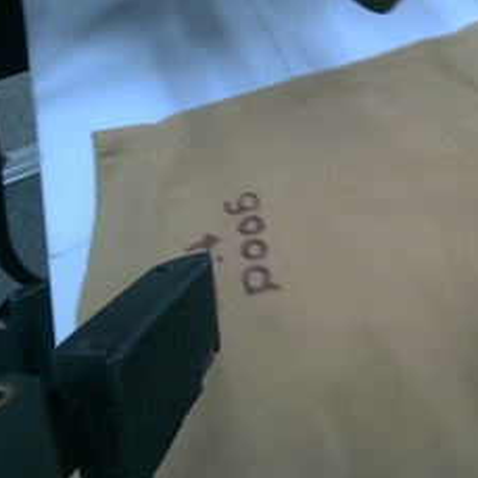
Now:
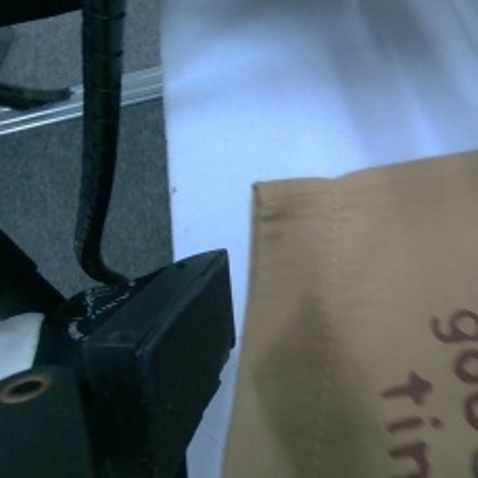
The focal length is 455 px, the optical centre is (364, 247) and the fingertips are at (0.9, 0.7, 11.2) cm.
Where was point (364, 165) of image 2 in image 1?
[175, 111]
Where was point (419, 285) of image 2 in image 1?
[215, 182]
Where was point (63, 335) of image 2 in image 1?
out of view
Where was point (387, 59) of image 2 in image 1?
[193, 41]
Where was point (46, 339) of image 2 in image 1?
out of view
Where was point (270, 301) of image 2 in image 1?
[109, 209]
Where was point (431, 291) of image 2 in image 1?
[222, 185]
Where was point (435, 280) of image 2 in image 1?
[226, 177]
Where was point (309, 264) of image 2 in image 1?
[136, 180]
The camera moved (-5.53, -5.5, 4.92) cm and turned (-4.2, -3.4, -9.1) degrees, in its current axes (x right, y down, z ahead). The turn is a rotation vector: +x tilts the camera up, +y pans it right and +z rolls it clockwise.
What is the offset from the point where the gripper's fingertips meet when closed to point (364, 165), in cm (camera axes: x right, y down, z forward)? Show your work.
In image 1: (175, 111)
Lens distortion: small
Without the rotation = (175, 111) rotated by (4.2, 3.4, 9.1) degrees = (228, 51)
Shift in x = 228 - 364 = -136 px
Pixels from centre = 228 - 364 = -136 px
Depth = (focal length * move right - pixels from centre * move ahead) / shift = (455 * (-5.53) - (-136) * 4.92) / (-136) = (-2516.15 - (-669.12)) / (-136) = -1847.03 / (-136) = 13.6 cm
Right of the camera = (x - centre x) * depth / focal length = (364 - 364) * 13.6 / 455 = 0.0 cm
Down from the camera = (y - centre y) * depth / focal length = (165 - 247) * 13.6 / 455 = -2.5 cm
From the fingertips = (right, down, depth) - fingertips = (0.0, -2.5, 13.6) - (0.9, 0.7, 11.2) = (-0.9, -3.2, 2.4) cm
If I closed now, would that point be between the fingertips? no
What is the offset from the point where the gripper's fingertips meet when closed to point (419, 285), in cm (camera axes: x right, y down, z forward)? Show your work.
In image 1: (215, 182)
Lens distortion: small
Without the rotation = (215, 182) rotated by (4.2, 3.4, 9.1) degrees = (257, 128)
Shift in x = 257 - 419 = -162 px
Pixels from centre = 257 - 364 = -107 px
Depth = (focal length * move right - pixels from centre * move ahead) / shift = (455 * (-5.53) - (-107) * 4.92) / (-162) = (-2516.15 - (-526.44)) / (-162) = -1989.71 / (-162) = 12.3 cm
Right of the camera = (x - centre x) * depth / focal length = (419 - 364) * 12.3 / 455 = 1.5 cm
Down from the camera = (y - centre y) * depth / focal length = (285 - 247) * 12.3 / 455 = 1.0 cm
From the fingertips = (right, down, depth) - fingertips = (1.5, 1.0, 12.3) - (0.9, 0.7, 11.2) = (0.6, 0.3, 1.1) cm
If I closed now, would that point be between the fingertips? maybe
